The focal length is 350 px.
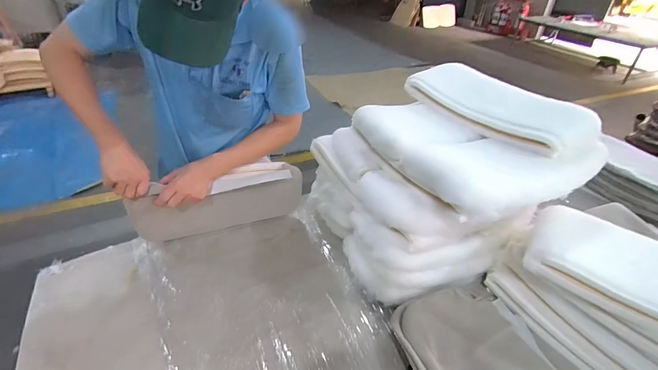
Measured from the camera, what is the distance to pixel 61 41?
770 mm

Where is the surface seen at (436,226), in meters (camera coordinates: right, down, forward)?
(0.236, 0.091, 0.769)

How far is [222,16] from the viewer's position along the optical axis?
23.63 inches

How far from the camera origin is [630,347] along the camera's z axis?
644mm

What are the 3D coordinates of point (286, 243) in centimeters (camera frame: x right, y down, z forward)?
(-12.4, 17.0, 102.3)

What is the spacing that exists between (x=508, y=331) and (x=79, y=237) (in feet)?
7.139

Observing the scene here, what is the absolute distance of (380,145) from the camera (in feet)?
2.857

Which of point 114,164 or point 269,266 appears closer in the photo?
point 114,164

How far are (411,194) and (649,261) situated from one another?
1.552ft

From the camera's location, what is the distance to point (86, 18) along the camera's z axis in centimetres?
78.4

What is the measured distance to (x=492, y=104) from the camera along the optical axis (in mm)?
985

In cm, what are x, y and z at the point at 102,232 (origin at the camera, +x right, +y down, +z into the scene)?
(-132.4, 27.7, 204.7)

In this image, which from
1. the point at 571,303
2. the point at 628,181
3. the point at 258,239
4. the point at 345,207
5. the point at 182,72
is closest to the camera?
the point at 571,303

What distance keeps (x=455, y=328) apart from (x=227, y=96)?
736 mm

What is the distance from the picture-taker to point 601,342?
68.9 centimetres

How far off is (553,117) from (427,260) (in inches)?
18.59

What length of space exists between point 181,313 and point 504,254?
30.40 inches

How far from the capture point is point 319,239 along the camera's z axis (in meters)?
1.018

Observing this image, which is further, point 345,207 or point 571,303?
point 345,207

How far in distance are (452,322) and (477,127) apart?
46.9 centimetres

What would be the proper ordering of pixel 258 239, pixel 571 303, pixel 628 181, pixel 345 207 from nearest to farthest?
pixel 571 303 < pixel 345 207 < pixel 258 239 < pixel 628 181

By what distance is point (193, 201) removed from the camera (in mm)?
848

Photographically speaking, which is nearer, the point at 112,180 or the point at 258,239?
the point at 112,180
